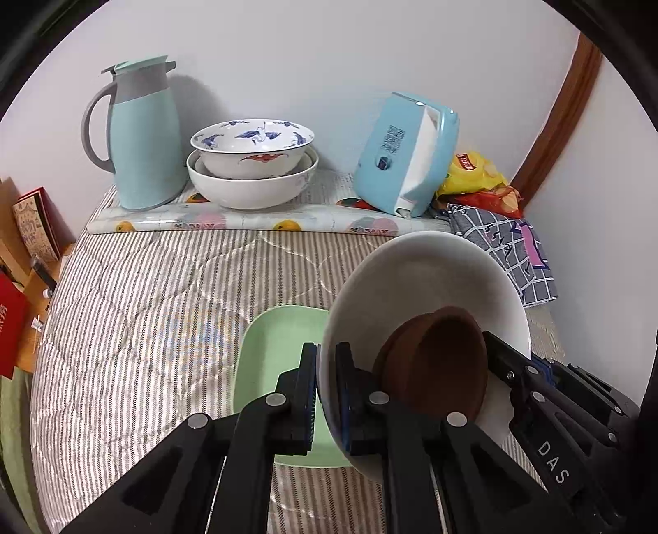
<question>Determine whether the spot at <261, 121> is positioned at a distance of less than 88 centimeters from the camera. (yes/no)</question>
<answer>yes</answer>
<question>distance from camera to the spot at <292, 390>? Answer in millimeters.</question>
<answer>Roughly 84 millimeters.</answer>
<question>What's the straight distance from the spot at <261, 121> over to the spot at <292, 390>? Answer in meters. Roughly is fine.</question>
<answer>My estimate is 0.43 meters.</answer>
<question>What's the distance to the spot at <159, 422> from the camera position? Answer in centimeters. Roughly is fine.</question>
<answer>Around 18 centimeters.</answer>
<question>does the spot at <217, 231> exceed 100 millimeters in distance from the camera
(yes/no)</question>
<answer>yes</answer>
